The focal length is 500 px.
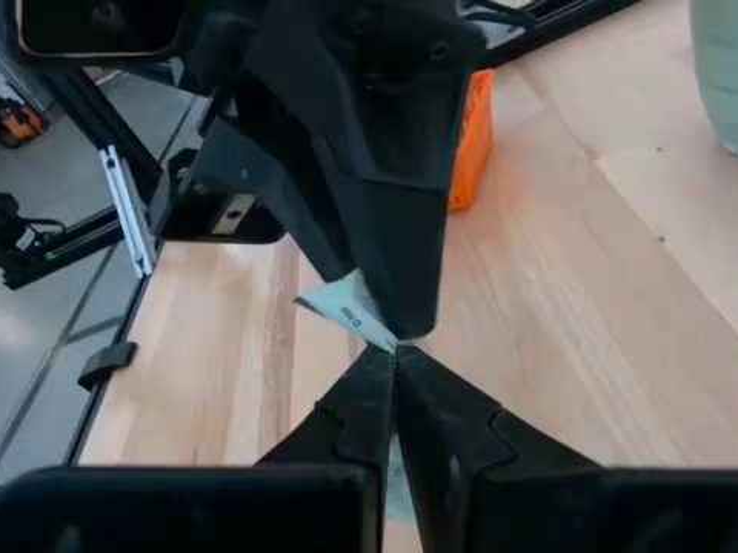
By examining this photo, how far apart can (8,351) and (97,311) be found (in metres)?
0.576

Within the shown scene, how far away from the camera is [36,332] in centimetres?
243.0

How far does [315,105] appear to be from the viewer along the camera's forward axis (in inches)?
4.52

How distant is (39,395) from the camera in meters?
2.010

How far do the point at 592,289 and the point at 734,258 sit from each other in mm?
66

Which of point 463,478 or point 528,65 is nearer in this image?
point 463,478

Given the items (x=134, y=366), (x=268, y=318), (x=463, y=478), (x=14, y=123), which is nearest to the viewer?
(x=463, y=478)

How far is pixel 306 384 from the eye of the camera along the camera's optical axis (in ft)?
1.041

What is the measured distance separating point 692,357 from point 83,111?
56.6 cm

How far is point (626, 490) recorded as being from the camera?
0.036 m

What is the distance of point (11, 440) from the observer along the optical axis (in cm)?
187.1

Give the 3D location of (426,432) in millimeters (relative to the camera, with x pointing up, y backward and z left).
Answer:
(-25, -79, -9)

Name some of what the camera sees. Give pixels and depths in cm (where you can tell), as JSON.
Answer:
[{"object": "bin", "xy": [468, 139]}, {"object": "packet", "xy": [351, 301], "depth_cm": 11.6}]

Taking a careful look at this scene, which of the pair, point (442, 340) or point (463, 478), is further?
point (442, 340)

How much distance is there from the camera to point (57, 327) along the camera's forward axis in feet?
7.793

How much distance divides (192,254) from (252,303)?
14.8cm

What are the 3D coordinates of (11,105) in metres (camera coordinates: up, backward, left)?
(1.654, -4.579, 3.450)

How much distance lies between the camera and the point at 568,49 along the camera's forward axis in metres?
0.479
